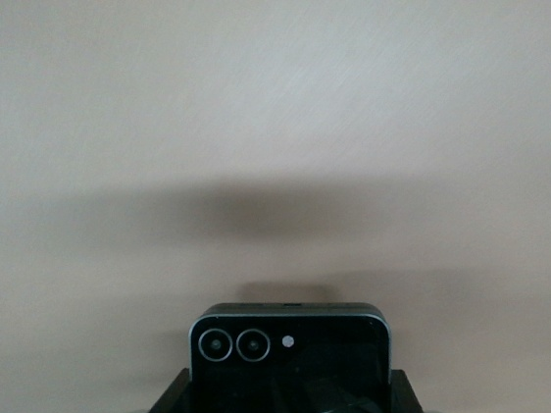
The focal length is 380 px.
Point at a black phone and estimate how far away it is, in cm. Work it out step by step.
Location: (290, 378)
Opposite edges: (192, 387), (389, 387)
Apparent span = 389 - 192 = 197 px
Physical span ≈ 6.9 cm
Distance from the camera = focal length × physical span / apparent span = 380 × 6.9 / 197 = 13.3 cm
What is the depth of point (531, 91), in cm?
17.6
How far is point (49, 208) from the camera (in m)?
0.177
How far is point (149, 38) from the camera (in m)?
0.162
